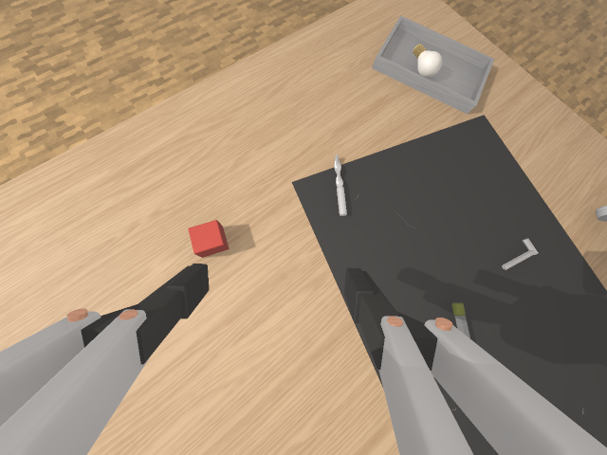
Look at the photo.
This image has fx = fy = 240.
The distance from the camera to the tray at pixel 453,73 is three hundred fifty-five millimetres.
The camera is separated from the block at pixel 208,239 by two hundred thirty-eight millimetres.
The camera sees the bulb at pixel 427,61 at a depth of three hundred twenty-four millimetres.
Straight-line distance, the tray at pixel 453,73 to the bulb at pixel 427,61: sixty-three millimetres.
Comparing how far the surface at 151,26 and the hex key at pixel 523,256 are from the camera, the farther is the surface at 151,26.
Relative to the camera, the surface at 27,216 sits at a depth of two hundred fifty-six millimetres.
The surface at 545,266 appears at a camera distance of two hundred eighty-six millimetres.
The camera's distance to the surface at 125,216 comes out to two hundred sixty-four millimetres.
